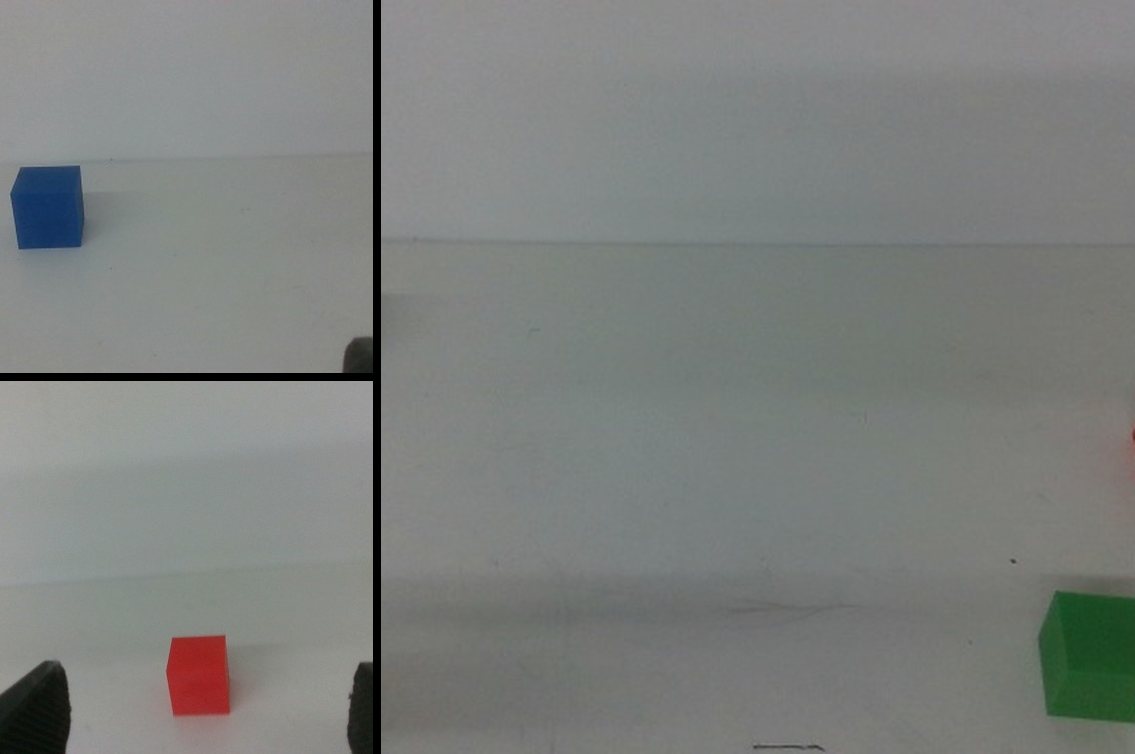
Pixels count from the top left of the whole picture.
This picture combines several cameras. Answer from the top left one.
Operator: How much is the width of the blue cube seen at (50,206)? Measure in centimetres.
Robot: Best guess: 5.6 cm.
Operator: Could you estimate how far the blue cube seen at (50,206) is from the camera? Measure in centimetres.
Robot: Depth: 47.2 cm.
